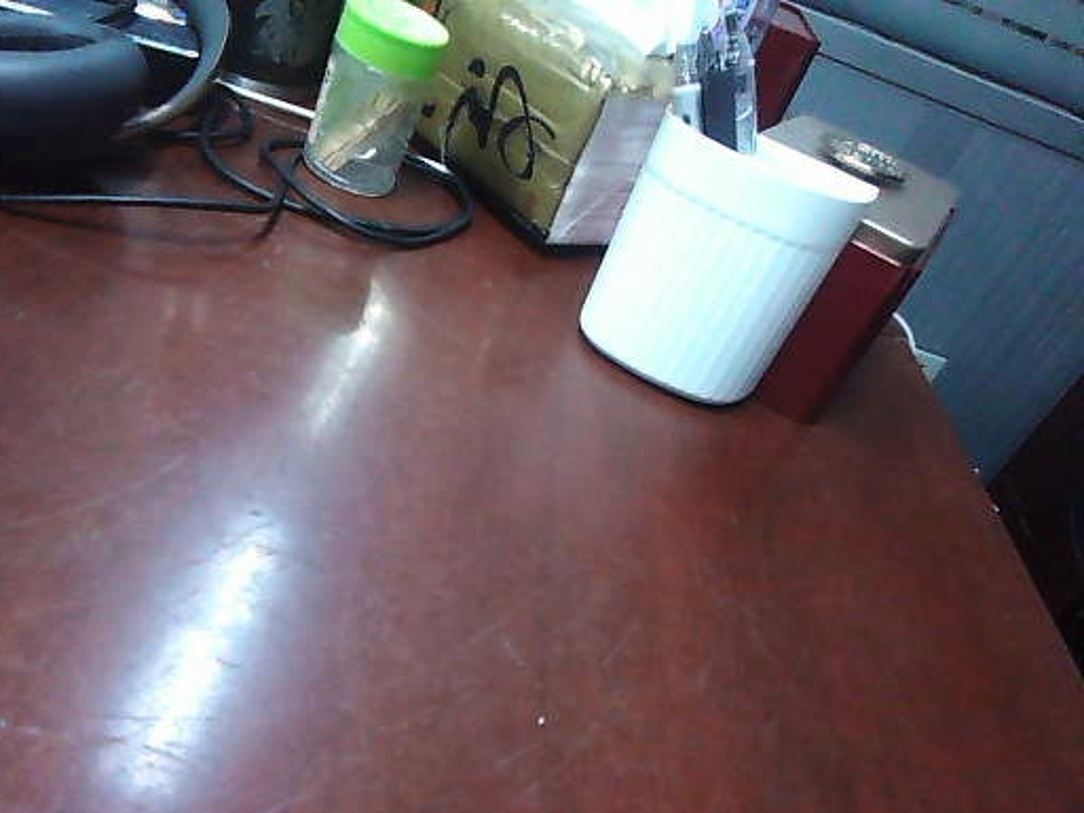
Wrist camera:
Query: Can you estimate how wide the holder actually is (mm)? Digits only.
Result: 85
